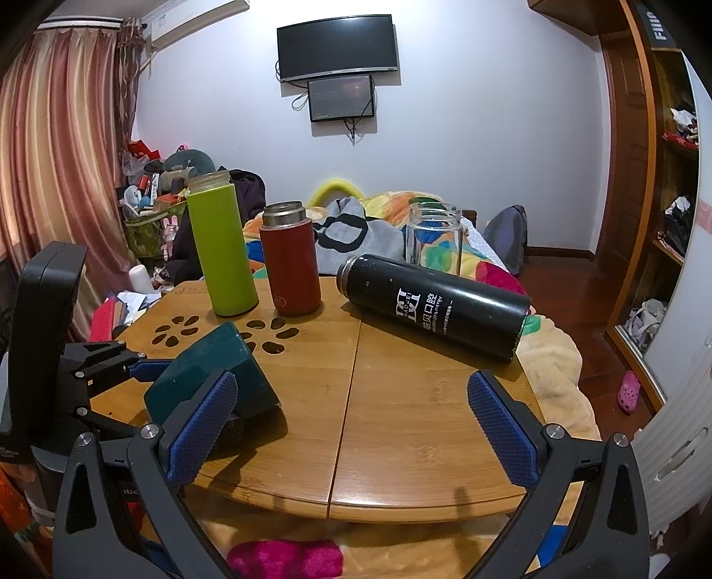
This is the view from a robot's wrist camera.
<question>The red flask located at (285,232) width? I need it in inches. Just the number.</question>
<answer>2.3</answer>
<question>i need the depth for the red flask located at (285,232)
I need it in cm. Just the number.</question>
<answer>27.7</answer>
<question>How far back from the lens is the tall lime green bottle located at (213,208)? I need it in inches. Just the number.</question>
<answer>10.8</answer>
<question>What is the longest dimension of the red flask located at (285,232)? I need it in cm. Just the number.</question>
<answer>13.0</answer>
